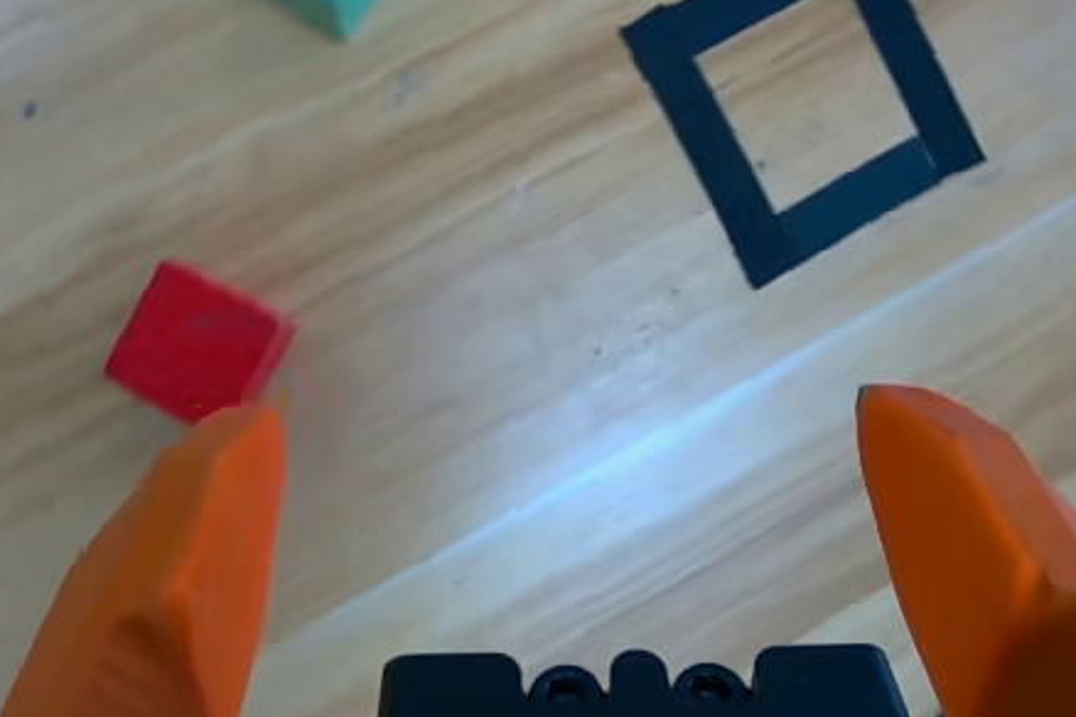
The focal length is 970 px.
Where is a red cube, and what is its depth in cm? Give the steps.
Position in the image: (202, 344)
Edges: (132, 313), (264, 384)
Size in the image = √((264 − 132)² + (384 − 313)²) = 150 px
Actual size ≈ 4.3 cm
Depth = focal length × actual size / size in the image = 970 × 4.3 / 150 = 27.8 cm
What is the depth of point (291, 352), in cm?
32.8
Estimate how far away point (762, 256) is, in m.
0.35
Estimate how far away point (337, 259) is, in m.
0.33
